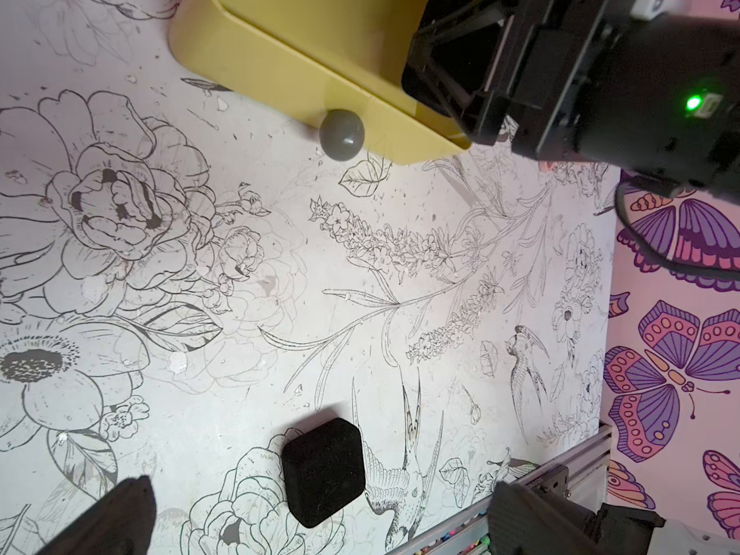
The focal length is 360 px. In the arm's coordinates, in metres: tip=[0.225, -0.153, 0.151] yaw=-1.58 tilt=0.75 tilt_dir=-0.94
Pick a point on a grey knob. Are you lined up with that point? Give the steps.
Grey knob: at (343, 133)
Spot straight below the gripper: (176, 379)
Offset right in the image ≈ 0.084 m
Offset up in the image ≈ 0.135 m
Image right, in the arm's axes = (cos(yaw), sin(yaw)) = (cos(-1.58), sin(-1.58)) = (-0.009, -1.000)
Image up, in the arm's axes = (-sin(yaw), cos(yaw)) = (1.000, -0.009)
Move = offset right × image right + offset up × image up = 0.084 × (-0.009, -1.000) + 0.135 × (1.000, -0.009) = (0.134, -0.085) m
Goal = tip + move = (0.225, -0.153) + (0.134, -0.085) = (0.359, -0.238) m
Distance to move = √(0.134² + (-0.085)²) = 0.159 m
Lined up (within 0.02 m)? 0.159 ≥ 0.02, so no
